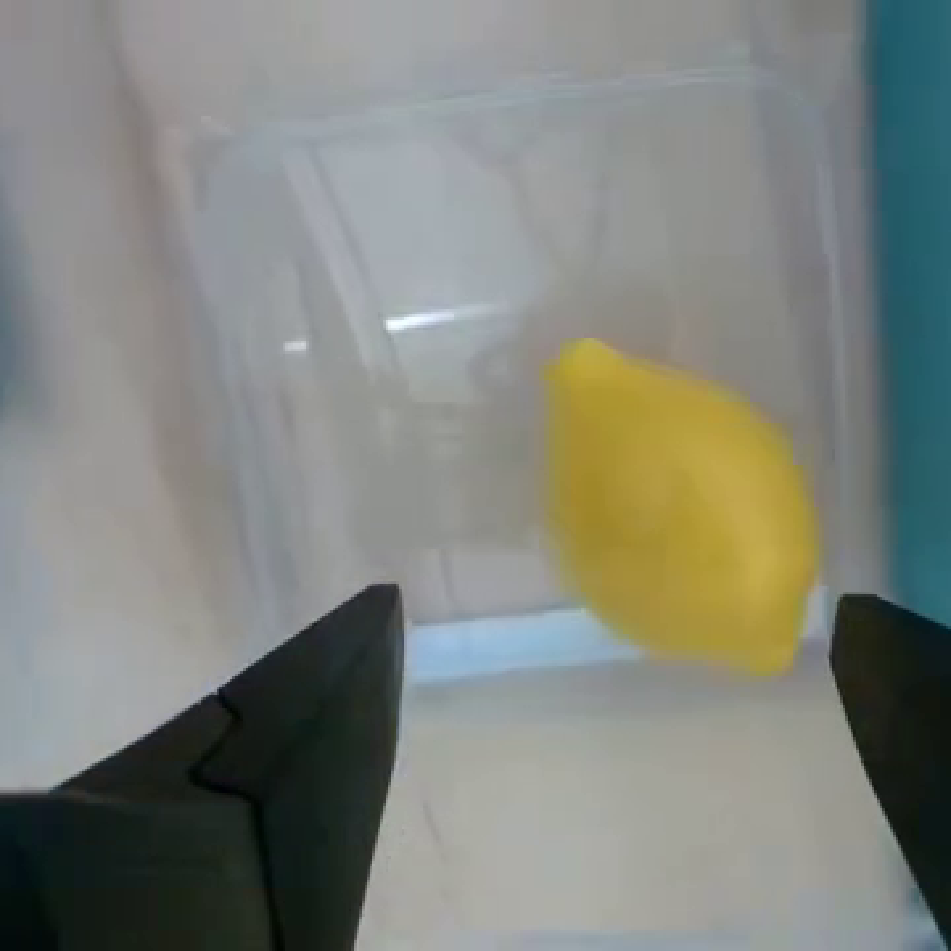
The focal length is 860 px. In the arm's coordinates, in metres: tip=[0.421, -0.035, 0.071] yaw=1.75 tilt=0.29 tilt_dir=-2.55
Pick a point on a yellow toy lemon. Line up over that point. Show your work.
Yellow toy lemon: pixel (682, 511)
Where the gripper would land: (620, 568)
Gap right in the picture ≈ 0.010 m
Gap up in the picture ≈ 0.011 m
Picture right, in the arm's axes = (cos(yaw), sin(yaw)) = (cos(1.75), sin(1.75)) = (-0.178, 0.984)
Picture up, in the arm's axes = (-sin(yaw), cos(yaw)) = (-0.984, -0.178)
Move = gap right × picture right + gap up × picture up = 0.010 × (-0.178, 0.984) + 0.011 × (-0.984, -0.178) = (-0.013, 0.008) m
Target = tip + move = (0.421, -0.035) + (-0.013, 0.008) = (0.408, -0.027) m
Distance to move = √((-0.013)² + 0.008²) = 0.015 m
Lined up before moving (within 0.02 m)? 0.015 < 0.02, so yes
